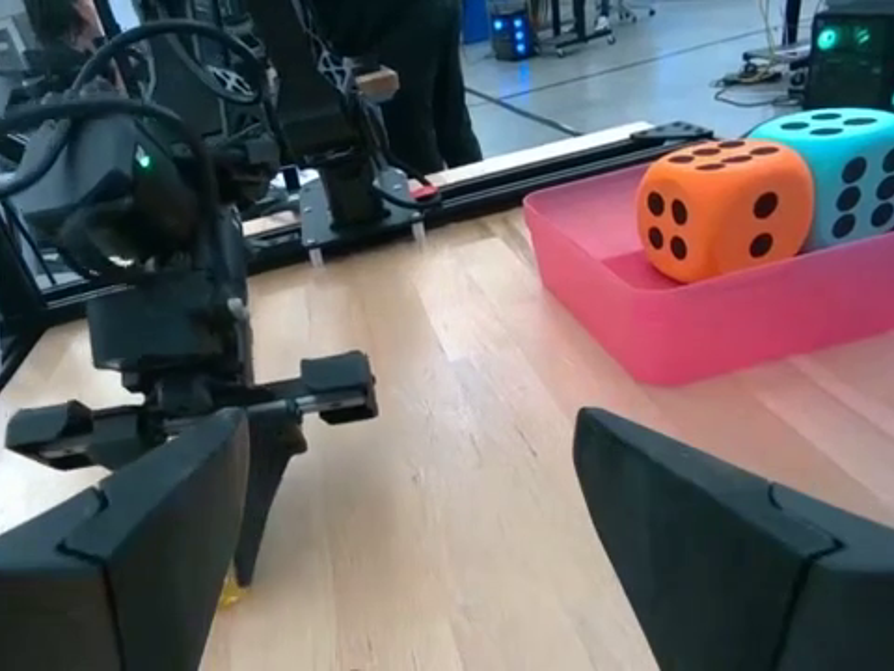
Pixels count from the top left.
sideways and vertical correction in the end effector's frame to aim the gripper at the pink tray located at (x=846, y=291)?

24.3 cm right and 3.6 cm down

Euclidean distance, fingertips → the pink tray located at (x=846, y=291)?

32.2 cm

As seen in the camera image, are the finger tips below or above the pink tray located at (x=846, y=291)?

below

